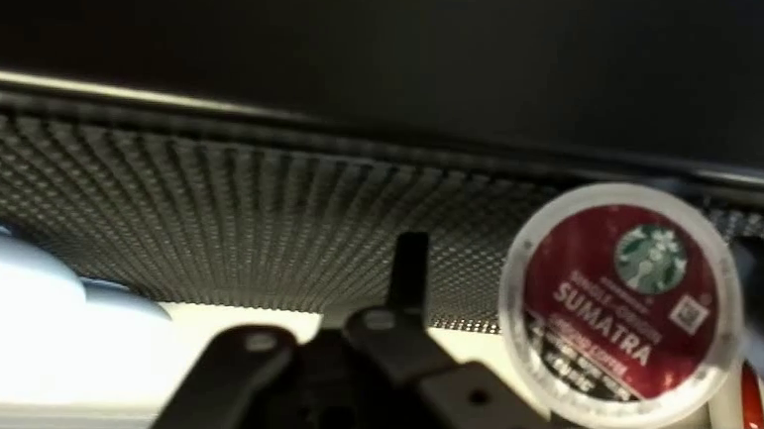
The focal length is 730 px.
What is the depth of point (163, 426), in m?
0.09
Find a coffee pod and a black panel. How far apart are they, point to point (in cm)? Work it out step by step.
Coffee pod: at (619, 307), depth: about 14.9 cm
Black panel: at (437, 34), depth: about 14.0 cm
Gap across the image: about 6.6 cm
Depth gap = 14.9 - 14.0 = 0.9 cm
Distance = sqrt(gap across the image^2 + depth gap^2) = sqrt(6.6^2 + 0.9^2) = 6.7 cm
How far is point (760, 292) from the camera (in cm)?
14.5
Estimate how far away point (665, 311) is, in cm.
14.7
